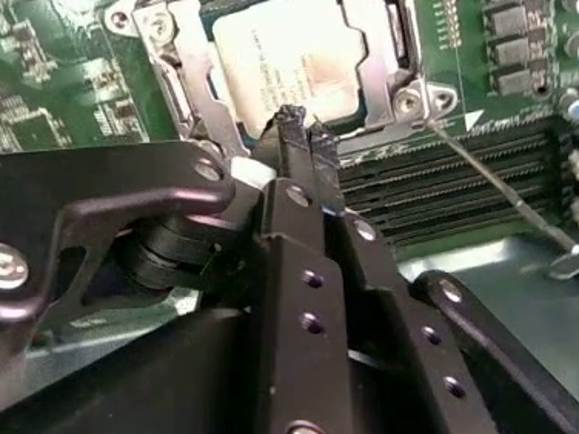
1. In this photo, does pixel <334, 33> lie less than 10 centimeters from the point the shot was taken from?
No
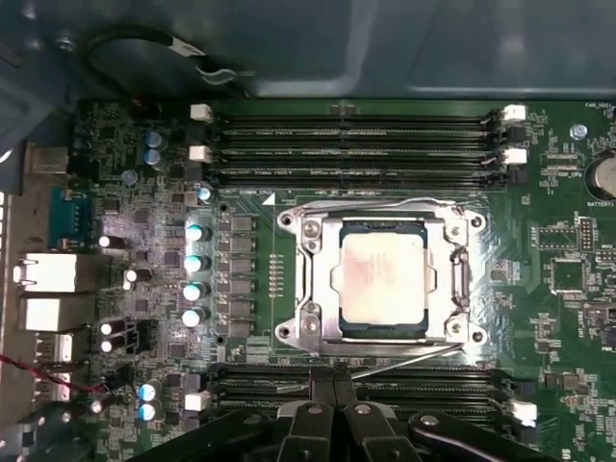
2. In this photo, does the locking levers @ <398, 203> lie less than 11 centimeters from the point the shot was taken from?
No
